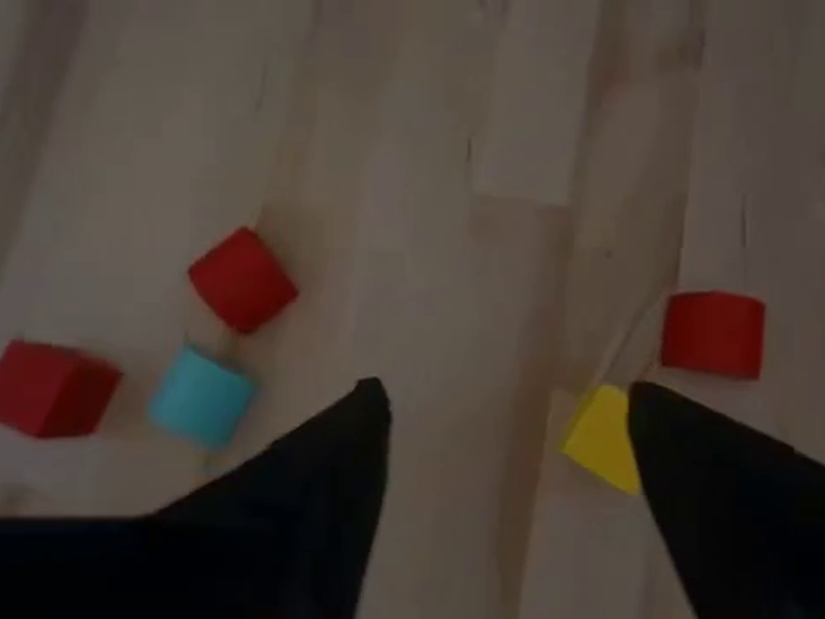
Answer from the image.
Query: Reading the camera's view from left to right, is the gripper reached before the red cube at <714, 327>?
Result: yes
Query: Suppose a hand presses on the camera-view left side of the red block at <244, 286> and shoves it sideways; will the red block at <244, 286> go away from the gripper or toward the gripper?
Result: toward the gripper
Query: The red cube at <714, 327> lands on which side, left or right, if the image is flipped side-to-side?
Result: left
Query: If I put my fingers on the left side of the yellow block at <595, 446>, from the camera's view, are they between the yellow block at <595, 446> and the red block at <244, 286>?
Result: yes
